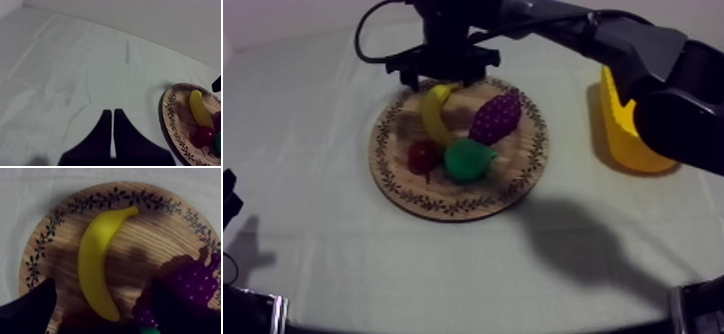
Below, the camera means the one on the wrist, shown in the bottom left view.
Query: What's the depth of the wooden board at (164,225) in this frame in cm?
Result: 21.2 centimeters, roughly.
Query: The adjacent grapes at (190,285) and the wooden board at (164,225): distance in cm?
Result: I'd say 8.4 centimeters.
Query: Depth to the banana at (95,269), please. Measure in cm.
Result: Roughly 19.5 centimeters from the viewpoint.
